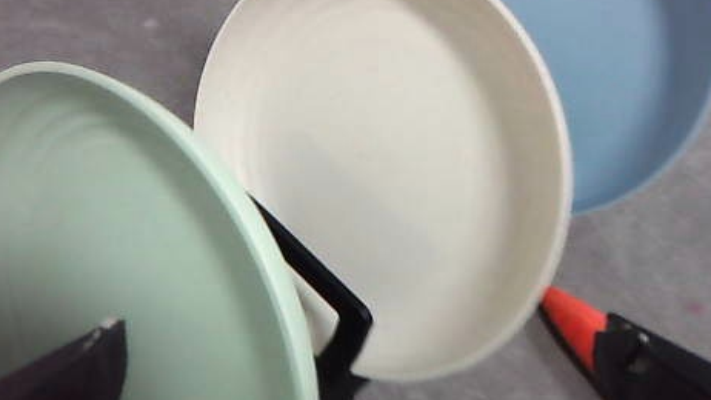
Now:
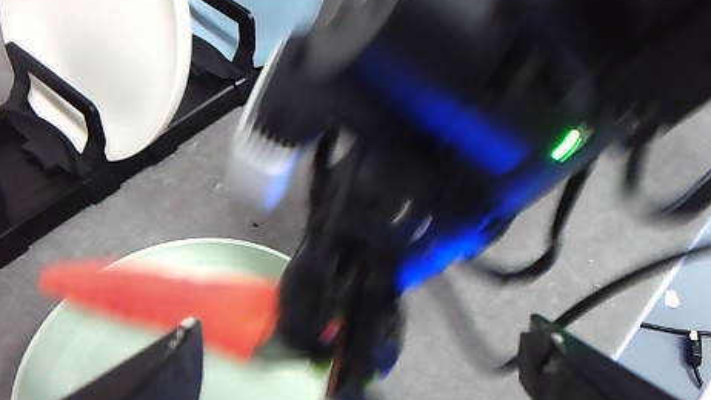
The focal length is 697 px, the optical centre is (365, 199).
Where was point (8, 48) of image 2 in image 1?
hidden
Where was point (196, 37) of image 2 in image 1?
hidden
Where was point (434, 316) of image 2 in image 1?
out of view
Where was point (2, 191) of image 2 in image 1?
out of view
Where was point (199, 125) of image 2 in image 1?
hidden
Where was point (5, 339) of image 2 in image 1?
out of view
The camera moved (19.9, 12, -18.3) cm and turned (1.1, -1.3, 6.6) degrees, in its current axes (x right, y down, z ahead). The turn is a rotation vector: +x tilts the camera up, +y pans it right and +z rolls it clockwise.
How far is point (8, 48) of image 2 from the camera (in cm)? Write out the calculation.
Same point in image 1: hidden, so can't triangulate
Depth ≈ 52.7 cm
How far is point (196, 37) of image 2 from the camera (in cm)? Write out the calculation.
Same point in image 1: hidden, so can't triangulate
Depth ≈ 61.8 cm
